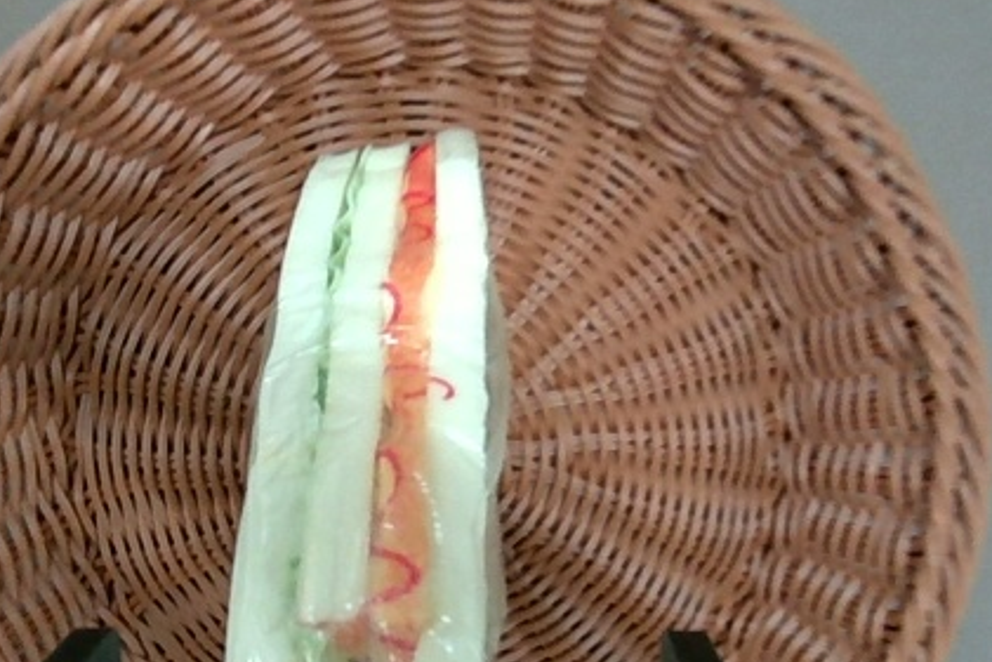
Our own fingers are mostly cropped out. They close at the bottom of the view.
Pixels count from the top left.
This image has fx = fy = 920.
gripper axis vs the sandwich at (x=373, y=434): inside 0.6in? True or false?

False.

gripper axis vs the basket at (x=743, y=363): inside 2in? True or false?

False.

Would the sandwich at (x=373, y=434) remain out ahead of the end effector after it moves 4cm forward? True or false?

False.

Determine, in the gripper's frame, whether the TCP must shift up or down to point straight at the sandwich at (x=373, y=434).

Go up.

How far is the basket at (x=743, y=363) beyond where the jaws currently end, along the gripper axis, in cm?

Around 11.6cm forward.

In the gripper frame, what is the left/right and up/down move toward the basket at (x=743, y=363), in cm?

You'd move 9.6cm right and 3.0cm up.

